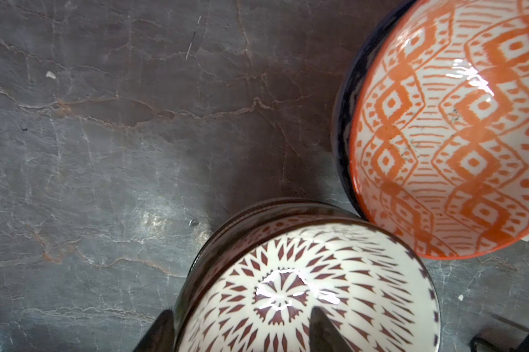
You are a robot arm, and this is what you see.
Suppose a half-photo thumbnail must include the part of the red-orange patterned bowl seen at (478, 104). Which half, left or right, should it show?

Right

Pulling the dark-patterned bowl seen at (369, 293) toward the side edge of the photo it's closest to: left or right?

Right

